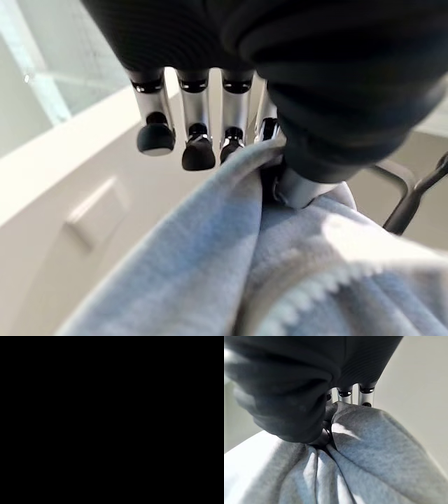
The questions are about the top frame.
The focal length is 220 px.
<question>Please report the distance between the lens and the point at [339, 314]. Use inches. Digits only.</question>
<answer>2.8</answer>
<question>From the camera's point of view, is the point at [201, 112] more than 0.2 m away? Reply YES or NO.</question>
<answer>NO.</answer>
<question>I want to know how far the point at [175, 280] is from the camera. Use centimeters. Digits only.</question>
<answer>6.9</answer>
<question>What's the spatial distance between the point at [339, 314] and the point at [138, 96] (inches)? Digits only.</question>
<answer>4.9</answer>
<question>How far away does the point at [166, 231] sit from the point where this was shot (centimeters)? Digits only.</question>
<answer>7.5</answer>
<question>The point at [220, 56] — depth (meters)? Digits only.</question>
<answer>0.076</answer>
